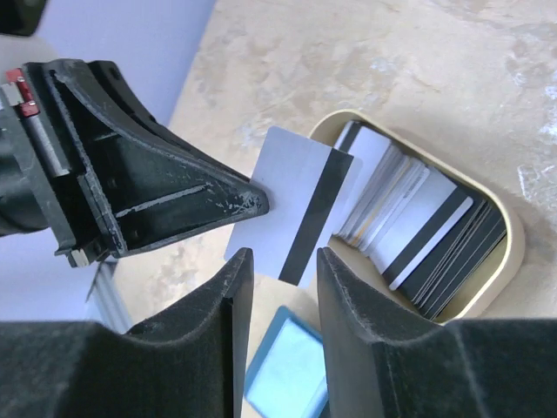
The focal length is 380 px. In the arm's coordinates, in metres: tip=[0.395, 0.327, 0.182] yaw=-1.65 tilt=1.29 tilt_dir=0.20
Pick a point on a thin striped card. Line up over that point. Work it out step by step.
Thin striped card: at (296, 210)
Where the gripper would land: (440, 280)
Offset right in the picture ~ -0.031 m
Offset up in the picture ~ 0.033 m
Picture right, in the arm's axes = (cos(yaw), sin(yaw)) = (cos(-1.65), sin(-1.65)) = (-0.079, -0.997)
Picture up, in the arm's axes = (-sin(yaw), cos(yaw)) = (0.997, -0.079)
Move = offset right * picture right + offset up * picture up = -0.031 * (-0.079, -0.997) + 0.033 * (0.997, -0.079) = (0.035, 0.028) m
Target = tip + move = (0.395, 0.327) + (0.035, 0.028) = (0.430, 0.355) m
Distance to move = sqrt(0.035**2 + 0.028**2) = 0.045 m
Lined up to begin with (within 0.02 m)? 0.045 >= 0.02, so no
